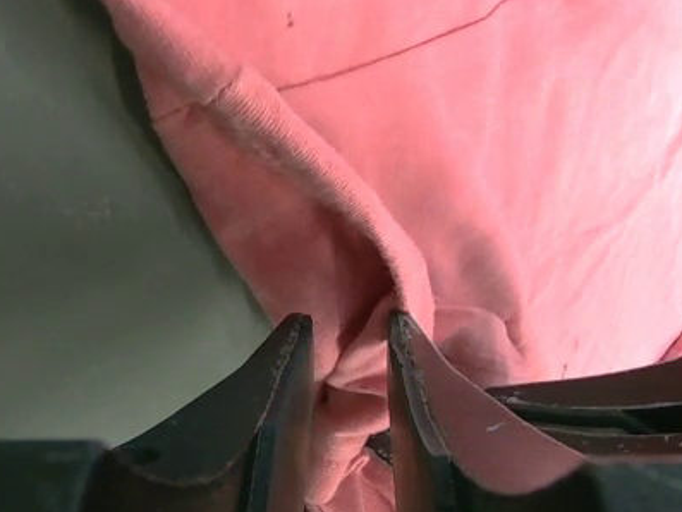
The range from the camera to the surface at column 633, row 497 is 3.2 centimetres.
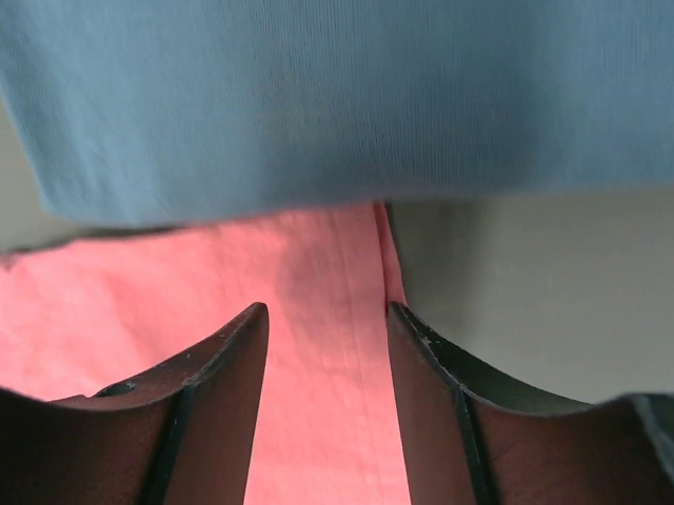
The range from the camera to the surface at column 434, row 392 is 8.4 centimetres.
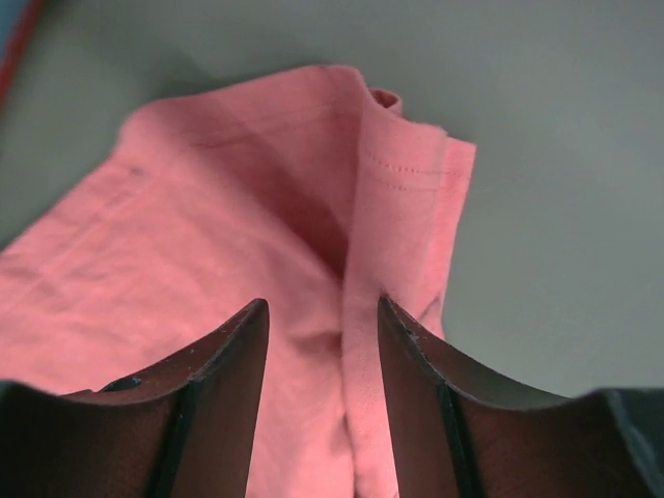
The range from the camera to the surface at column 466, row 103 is 17.0 centimetres.
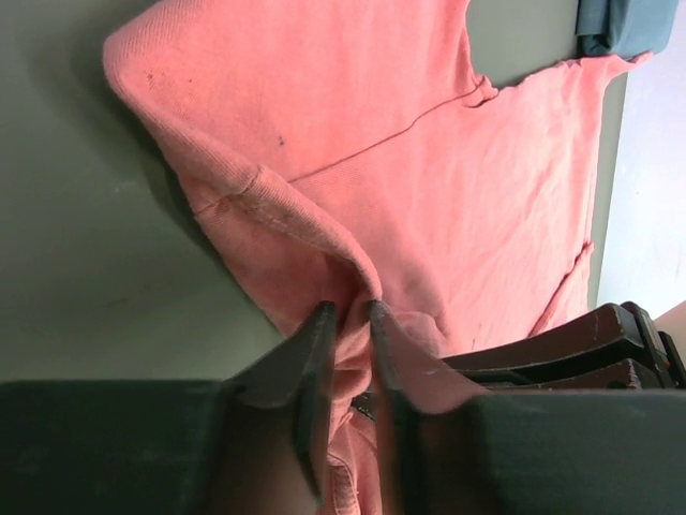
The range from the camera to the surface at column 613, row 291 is 81.3 centimetres.
